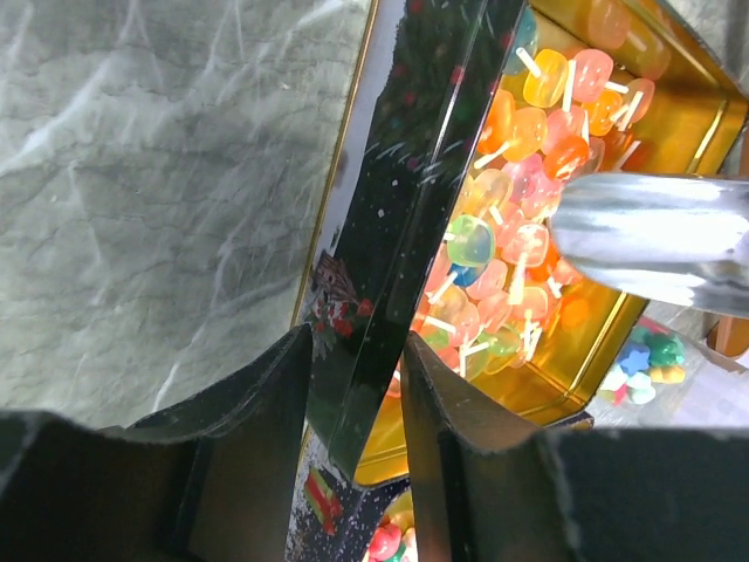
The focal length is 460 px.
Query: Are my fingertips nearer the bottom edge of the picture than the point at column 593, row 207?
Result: Yes.
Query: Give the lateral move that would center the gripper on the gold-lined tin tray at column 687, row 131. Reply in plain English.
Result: To be in line with the gold-lined tin tray at column 687, row 131, the fingertips should slide 15 centimeters right.
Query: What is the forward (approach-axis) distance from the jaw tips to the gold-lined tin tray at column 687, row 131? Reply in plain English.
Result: The remaining forward travel before the fingers are even with the gold-lined tin tray at column 687, row 131 is 11 centimeters.
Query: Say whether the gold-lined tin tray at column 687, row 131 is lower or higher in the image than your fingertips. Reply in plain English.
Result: The gold-lined tin tray at column 687, row 131 is higher in the image.
